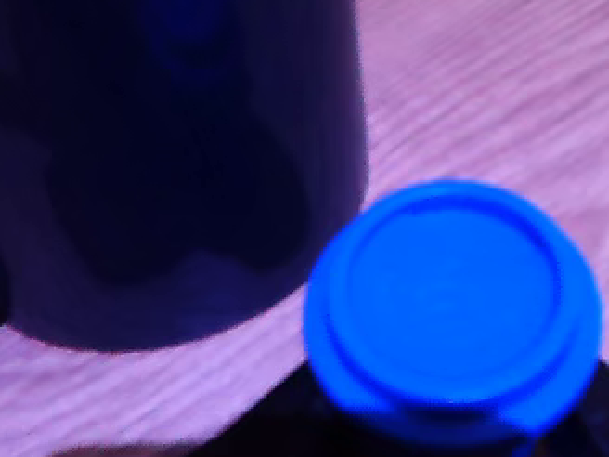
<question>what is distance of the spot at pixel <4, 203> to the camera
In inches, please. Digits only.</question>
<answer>4.7</answer>
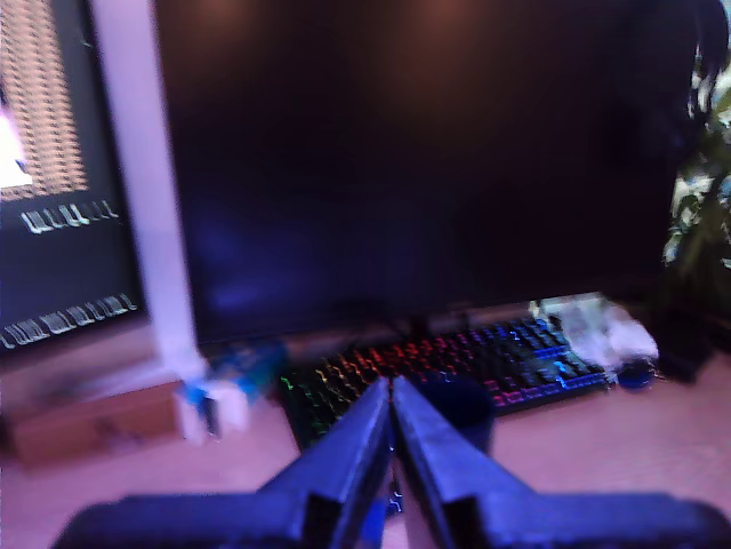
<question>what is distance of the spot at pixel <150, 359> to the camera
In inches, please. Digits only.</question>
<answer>21.4</answer>
